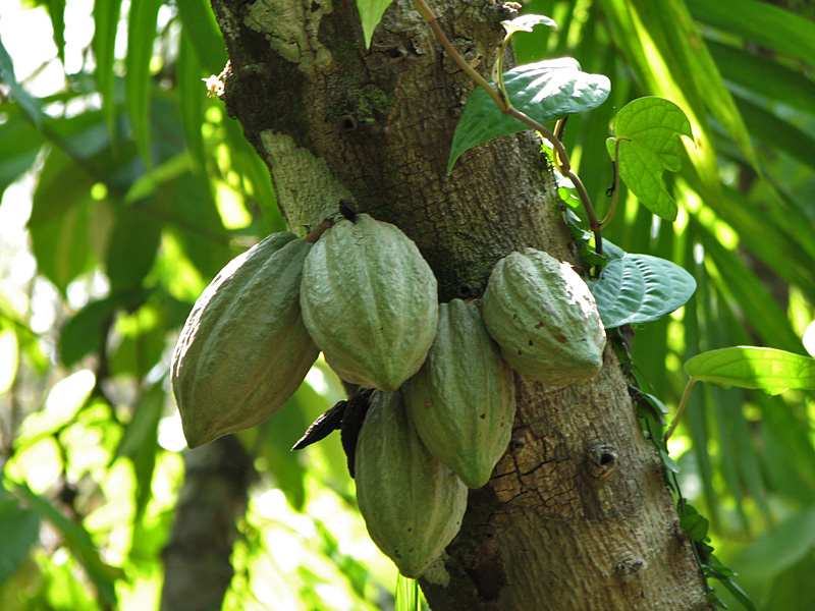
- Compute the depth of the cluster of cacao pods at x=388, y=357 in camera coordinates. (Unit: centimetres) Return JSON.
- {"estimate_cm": 73.0}
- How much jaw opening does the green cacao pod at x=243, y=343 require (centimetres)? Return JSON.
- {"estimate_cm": 8.9}
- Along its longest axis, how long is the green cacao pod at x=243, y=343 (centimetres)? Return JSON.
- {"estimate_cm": 15.9}
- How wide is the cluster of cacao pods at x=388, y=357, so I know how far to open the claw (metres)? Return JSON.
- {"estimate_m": 0.282}
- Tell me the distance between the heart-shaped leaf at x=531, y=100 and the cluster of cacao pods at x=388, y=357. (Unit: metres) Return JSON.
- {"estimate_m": 0.205}
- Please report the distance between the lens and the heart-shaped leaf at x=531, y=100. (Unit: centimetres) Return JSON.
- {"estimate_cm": 76.9}
